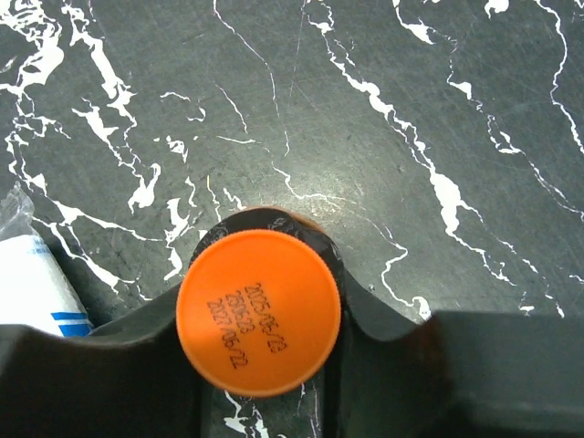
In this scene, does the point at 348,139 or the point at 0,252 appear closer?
the point at 0,252

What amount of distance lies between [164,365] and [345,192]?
0.117 meters

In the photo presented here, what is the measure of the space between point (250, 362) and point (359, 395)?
0.022m

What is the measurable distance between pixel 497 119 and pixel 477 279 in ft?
0.246

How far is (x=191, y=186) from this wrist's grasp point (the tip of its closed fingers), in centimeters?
5.1

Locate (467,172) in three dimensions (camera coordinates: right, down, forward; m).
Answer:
(0.080, -0.023, 0.164)

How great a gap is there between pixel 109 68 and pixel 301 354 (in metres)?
0.160

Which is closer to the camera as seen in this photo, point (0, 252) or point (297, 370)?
point (297, 370)

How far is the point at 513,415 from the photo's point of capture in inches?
1.15

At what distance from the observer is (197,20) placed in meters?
0.167

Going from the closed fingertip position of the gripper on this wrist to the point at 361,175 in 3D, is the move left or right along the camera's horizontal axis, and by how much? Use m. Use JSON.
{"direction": "right", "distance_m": 0.039}

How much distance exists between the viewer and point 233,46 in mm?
167

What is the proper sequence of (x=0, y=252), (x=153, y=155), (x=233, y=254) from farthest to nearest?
1. (x=153, y=155)
2. (x=0, y=252)
3. (x=233, y=254)

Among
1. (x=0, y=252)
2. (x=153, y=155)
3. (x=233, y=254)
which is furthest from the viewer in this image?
(x=153, y=155)

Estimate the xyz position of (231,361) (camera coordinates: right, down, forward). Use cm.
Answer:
(-1.2, 2.8, 7.2)

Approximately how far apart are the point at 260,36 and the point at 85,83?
0.084m

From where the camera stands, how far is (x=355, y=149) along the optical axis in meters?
0.164

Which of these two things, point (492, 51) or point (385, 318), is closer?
point (385, 318)

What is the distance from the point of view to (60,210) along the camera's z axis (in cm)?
15.9

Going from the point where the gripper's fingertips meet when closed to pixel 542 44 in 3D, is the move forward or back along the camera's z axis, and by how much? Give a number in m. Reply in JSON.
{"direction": "forward", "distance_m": 0.020}

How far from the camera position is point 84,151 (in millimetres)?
162

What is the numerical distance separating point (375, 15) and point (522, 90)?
0.078 meters

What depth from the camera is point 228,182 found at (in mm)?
162

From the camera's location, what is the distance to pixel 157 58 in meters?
0.166

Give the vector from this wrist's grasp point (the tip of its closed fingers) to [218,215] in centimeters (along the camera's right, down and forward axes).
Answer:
(-2.5, -2.0, 1.1)

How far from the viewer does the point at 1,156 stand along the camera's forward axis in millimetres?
161

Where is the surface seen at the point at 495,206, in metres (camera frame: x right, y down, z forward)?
(0.093, -0.007, 0.163)
